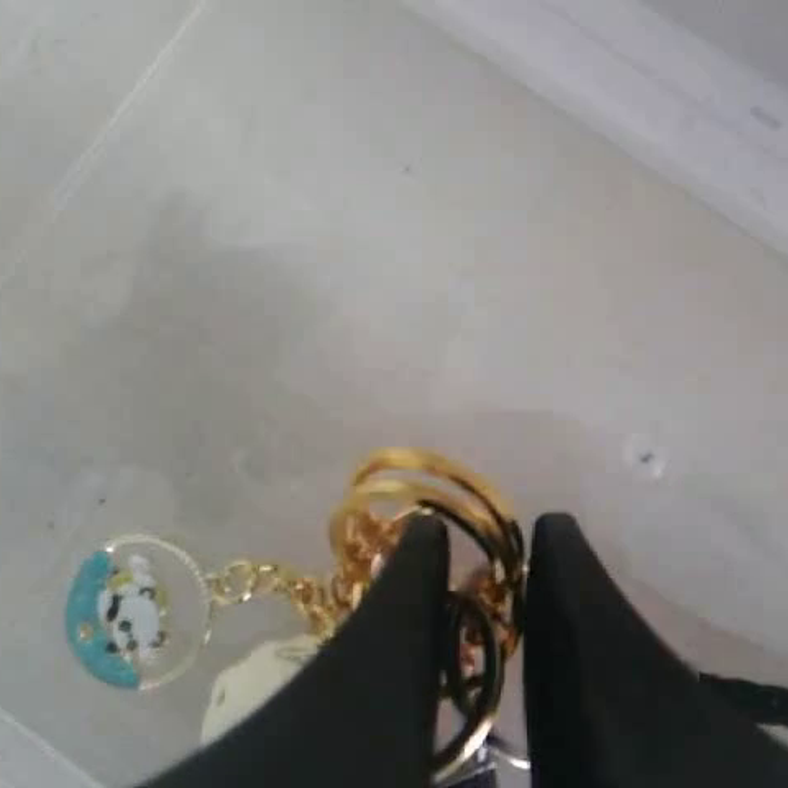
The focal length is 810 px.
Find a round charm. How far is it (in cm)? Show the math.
Location: (137, 603)
Opposite edges: (138, 536), (138, 688)
Span in the image = 688 - 536 = 152 px
True span ≈ 2.6 cm
Depth = focal length × true span / span in the image = 810 × 2.6 / 152 = 13.9 cm
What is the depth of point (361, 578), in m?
0.13
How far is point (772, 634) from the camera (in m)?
0.14
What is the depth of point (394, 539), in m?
0.13
